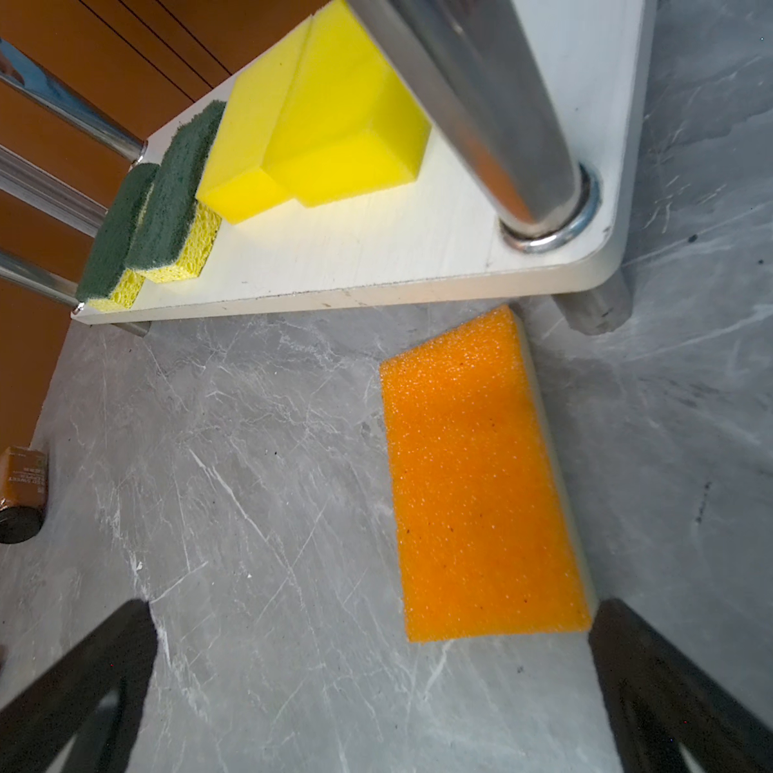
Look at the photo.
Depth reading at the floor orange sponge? approx. 6.6 inches
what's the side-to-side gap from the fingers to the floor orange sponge right: 1.6 inches
